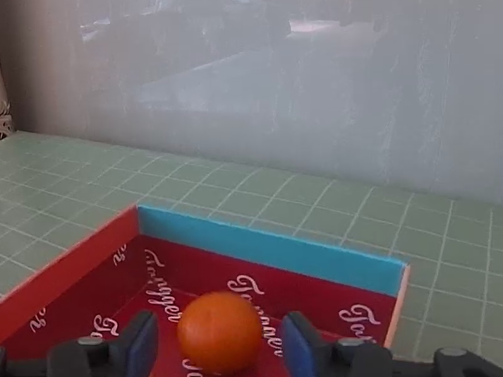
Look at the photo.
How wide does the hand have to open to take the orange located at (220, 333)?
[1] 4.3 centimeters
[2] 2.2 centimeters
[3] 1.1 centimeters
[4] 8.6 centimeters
1
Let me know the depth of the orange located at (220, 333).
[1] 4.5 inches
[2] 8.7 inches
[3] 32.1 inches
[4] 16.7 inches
2
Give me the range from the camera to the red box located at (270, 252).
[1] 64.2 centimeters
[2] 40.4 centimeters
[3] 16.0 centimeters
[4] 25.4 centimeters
4
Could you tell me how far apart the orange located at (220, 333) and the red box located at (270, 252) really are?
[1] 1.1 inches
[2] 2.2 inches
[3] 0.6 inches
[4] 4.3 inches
2
